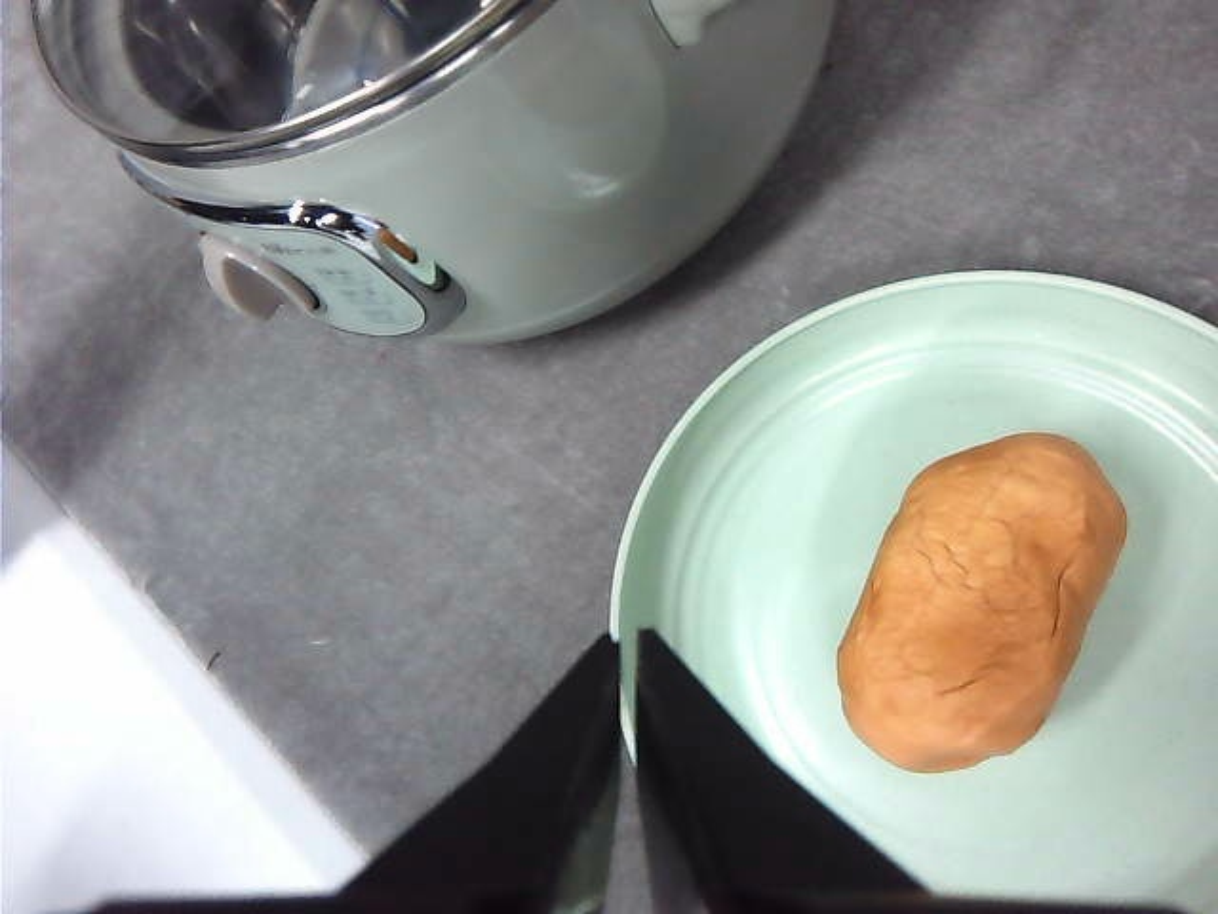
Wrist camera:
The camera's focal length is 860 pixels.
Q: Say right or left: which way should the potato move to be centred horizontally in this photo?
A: left
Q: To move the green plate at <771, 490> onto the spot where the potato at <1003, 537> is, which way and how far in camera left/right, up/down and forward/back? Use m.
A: right: 0.040 m, down: 0.008 m, back: 0.079 m
